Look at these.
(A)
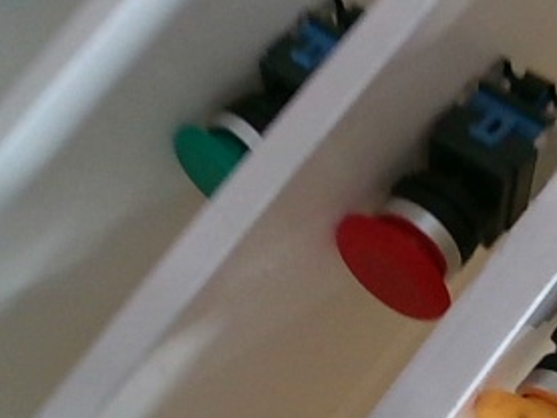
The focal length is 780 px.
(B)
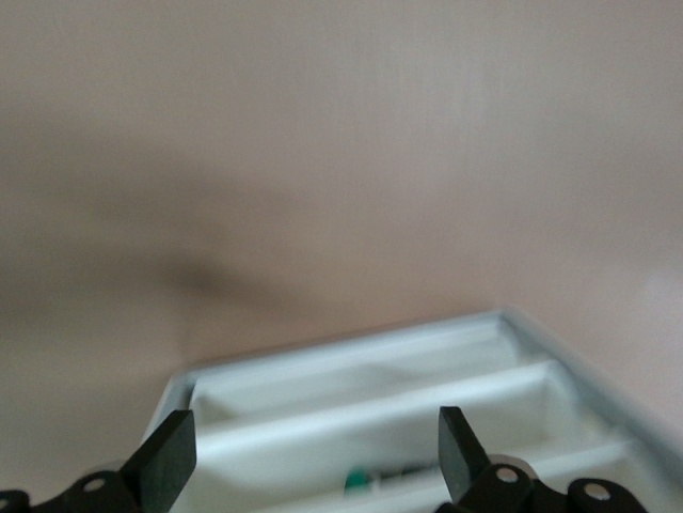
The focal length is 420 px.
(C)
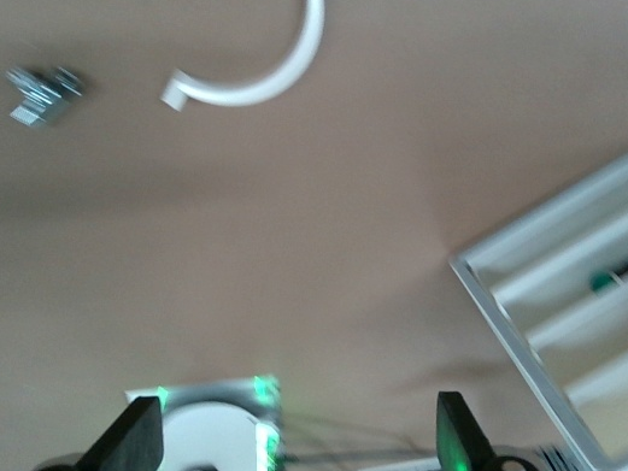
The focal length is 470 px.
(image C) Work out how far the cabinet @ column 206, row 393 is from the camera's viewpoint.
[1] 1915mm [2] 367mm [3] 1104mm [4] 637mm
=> 4
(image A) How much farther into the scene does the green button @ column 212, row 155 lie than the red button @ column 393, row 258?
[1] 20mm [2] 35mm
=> 2
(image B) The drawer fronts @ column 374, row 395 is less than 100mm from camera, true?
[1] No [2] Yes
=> 1
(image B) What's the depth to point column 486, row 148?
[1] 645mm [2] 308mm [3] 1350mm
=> 2
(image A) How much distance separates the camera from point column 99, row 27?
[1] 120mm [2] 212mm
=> 2
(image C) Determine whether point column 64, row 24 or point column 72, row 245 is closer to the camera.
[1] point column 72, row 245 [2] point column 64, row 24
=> 2
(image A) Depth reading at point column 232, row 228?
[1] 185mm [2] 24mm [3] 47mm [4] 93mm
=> 1
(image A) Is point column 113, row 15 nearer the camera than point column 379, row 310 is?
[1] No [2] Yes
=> 2
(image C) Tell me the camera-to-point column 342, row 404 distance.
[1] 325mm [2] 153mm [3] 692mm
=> 3
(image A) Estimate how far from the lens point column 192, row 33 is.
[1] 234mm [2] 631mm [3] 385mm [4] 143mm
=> 1
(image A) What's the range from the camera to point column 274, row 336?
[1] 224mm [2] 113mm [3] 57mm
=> 1
